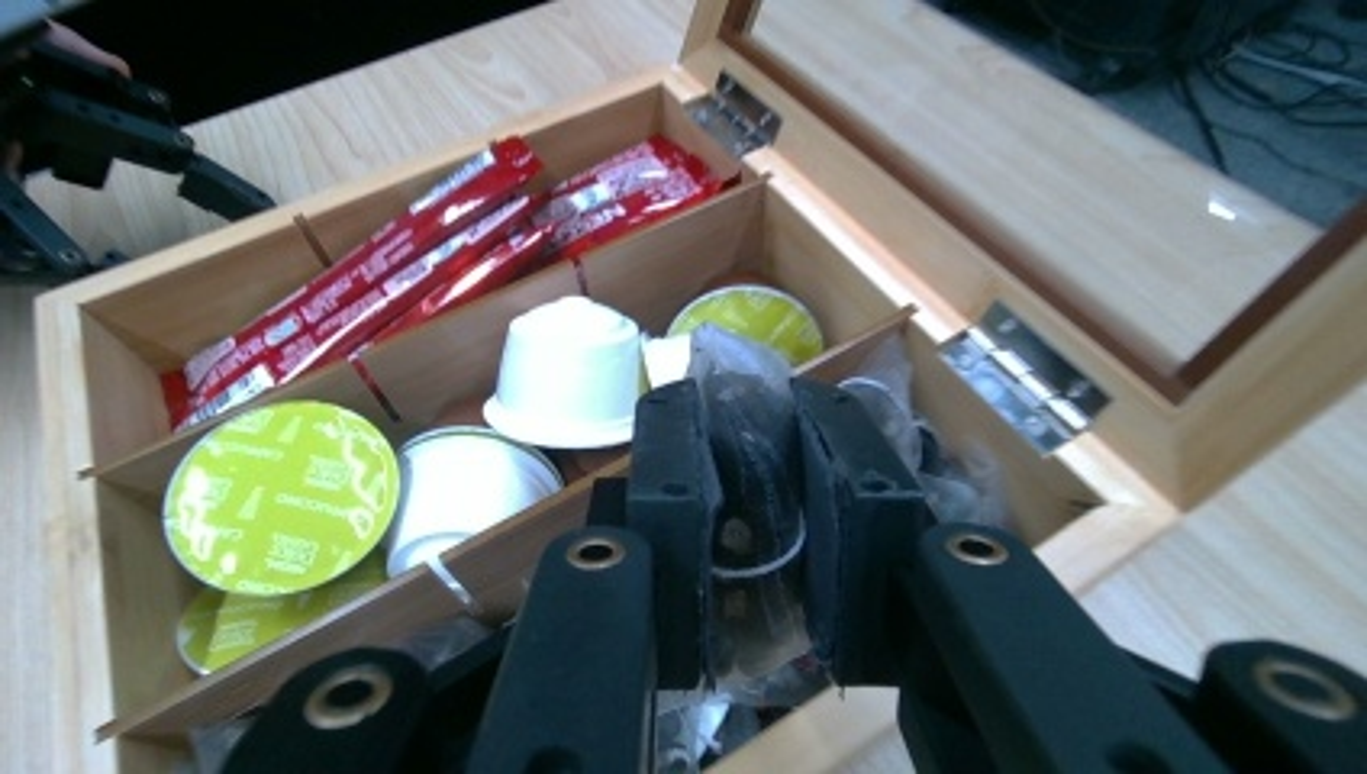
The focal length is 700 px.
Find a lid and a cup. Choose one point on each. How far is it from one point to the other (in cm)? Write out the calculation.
Lid: at (282, 491), depth ≈ 17.4 cm
Cup: at (562, 404), depth ≈ 19.1 cm
Difference in the image plane ≈ 7.1 cm
Depth difference = 19.1 − 17.4 = 1.7 cm
Total distance = √(difference in the image plane² + depth difference²) = √(7.1² + 1.7²) = 7.3 cm
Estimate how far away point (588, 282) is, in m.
0.217
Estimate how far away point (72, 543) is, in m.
0.165
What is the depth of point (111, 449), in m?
0.188
